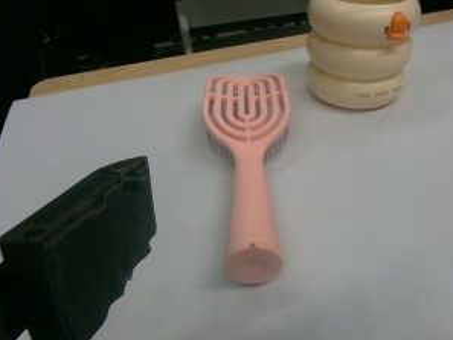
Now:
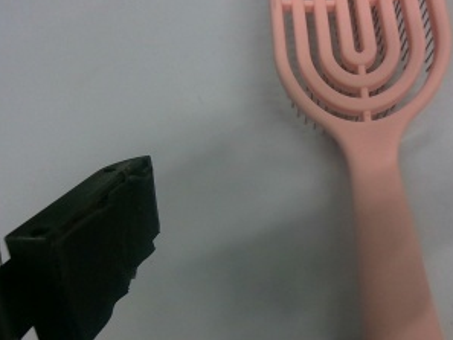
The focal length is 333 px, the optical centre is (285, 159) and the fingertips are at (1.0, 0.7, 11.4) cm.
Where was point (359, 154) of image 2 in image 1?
[241, 154]
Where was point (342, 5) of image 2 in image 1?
[241, 98]
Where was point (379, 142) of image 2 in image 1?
[252, 150]
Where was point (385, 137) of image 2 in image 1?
[256, 148]
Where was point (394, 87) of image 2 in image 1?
[262, 127]
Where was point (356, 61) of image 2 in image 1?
[244, 117]
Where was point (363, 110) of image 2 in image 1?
[246, 136]
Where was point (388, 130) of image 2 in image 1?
[258, 145]
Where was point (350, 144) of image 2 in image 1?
[237, 150]
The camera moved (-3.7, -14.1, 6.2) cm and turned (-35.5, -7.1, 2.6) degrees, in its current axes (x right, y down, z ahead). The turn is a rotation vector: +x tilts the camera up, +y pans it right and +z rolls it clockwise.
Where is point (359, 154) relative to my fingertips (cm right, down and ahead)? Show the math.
Match in image 1: (241, 154)
Lens distortion: small
Without the rotation = (241, 154) rotated by (35.5, 7.1, -2.6) degrees = (273, -83)
Shift in y = -83 - 154 = -237 px
Pixels from centre = -83 - 159 = -242 px
Depth = (focal length · move down - pixels from centre · move ahead) / shift = (333 · (-14.1) - (-242) · 6.2) / (-237) = (-4695.3 - (-1500.4)) / (-237) = -3194.9 / (-237) = 13.5 cm
Right of the camera = (x - centre x) · depth / focal length = (359 - 285) · 13.5 / 333 = 3.0 cm
Down from the camera = (y - centre y) · depth / focal length = (154 - 159) · 13.5 / 333 = -0.2 cm
Offset = (right, down, depth) - fingertips = (3.0, -0.2, 13.5) - (1.0, 0.7, 11.4) = (2.0, -0.9, 2.1) cm
Would closing now pinch that exact spot? no
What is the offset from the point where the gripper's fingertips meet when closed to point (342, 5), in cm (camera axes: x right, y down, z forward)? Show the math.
Match in image 1: (241, 98)
Lens distortion: small
Without the rotation = (241, 98) rotated by (35.5, 7.1, -2.6) degrees = (265, -179)
Shift in y = -179 - 5 = -184 px
Pixels from centre = -179 - 159 = -338 px
Depth = (focal length · move down - pixels from centre · move ahead) / shift = (333 · (-14.1) - (-338) · 6.2) / (-184) = (-4695.3 - (-2095.6)) / (-184) = -2599.7 / (-184) = 14.1 cm
Right of the camera = (x - centre x) · depth / focal length = (342 - 285) · 14.1 / 333 = 2.4 cm
Down from the camera = (y - centre y) · depth / focal length = (5 - 159) · 14.1 / 333 = -6.5 cm
Offset = (right, down, depth) - fingertips = (2.4, -6.5, 14.1) - (1.0, 0.7, 11.4) = (1.4, -7.2, 2.7) cm
Would closing now pinch that exact spot? no
